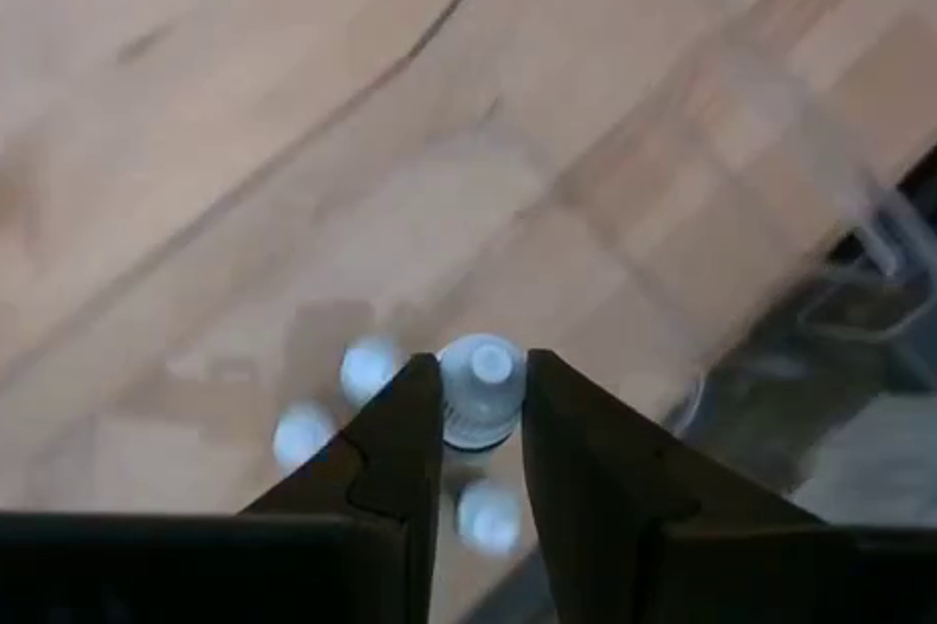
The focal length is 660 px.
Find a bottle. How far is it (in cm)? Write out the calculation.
Location: (480, 361)
Endpoints: (481, 335), (481, 452)
Size in pixels = 452 - 335 = 117 px
Physical size ≈ 2.0 cm
Depth = focal length · physical size / size in pixels = 660 · 2.0 / 117 = 11.3 cm
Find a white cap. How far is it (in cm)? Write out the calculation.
Location: (304, 430)
Endpoints: (275, 457), (322, 410)
Size in pixels = √((322 - 275)² + (457 - 410)²) = 66 px
Physical size ≈ 2.0 cm
Depth = focal length · physical size / size in pixels = 660 · 2.0 / 66 = 20.0 cm
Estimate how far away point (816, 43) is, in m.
0.274
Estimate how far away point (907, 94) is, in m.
0.278
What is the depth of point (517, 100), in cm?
25.5
